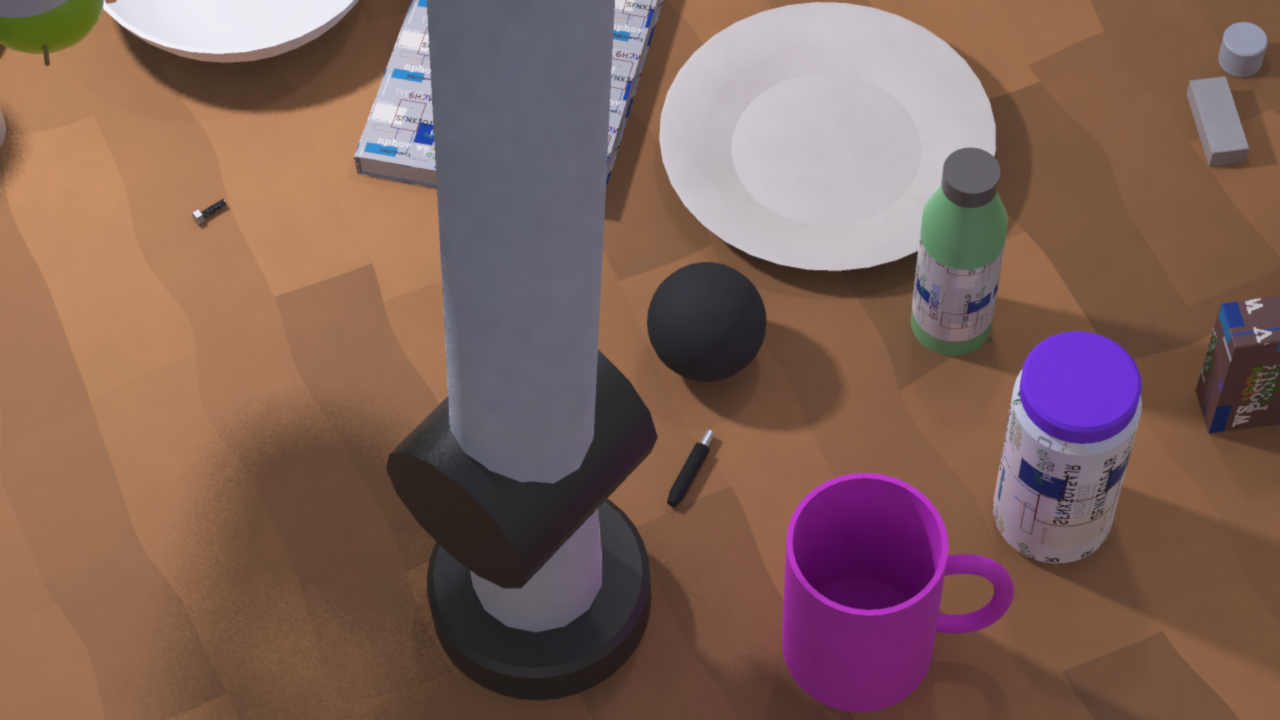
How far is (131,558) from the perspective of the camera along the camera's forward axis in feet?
4.656

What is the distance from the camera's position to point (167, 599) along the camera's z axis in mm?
1405

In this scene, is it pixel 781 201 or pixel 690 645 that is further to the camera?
pixel 781 201

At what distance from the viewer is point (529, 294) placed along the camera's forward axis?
1064 mm

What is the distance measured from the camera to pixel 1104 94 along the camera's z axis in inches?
61.84

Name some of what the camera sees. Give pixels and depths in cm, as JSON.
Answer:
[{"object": "plug", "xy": [690, 469], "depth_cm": 142.9}, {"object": "bolt", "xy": [208, 211], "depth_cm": 153.5}]

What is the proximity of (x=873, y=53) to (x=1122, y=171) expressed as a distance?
0.546 ft

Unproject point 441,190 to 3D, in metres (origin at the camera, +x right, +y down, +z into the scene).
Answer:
(-0.079, -0.067, 1.035)

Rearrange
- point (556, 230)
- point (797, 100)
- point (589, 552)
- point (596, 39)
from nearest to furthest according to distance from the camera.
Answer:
point (596, 39)
point (556, 230)
point (589, 552)
point (797, 100)

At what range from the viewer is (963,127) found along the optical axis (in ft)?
5.061

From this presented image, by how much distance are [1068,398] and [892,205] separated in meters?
0.266

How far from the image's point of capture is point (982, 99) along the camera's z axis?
1.546 meters

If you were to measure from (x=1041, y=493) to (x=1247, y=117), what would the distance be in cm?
34.4

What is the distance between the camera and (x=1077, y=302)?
1.491 metres

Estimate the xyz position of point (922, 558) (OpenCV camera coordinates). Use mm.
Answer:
(145, 102, 1339)

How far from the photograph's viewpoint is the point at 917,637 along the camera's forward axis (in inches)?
51.42

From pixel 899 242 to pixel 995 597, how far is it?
258 millimetres

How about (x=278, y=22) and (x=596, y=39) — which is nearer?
(x=596, y=39)
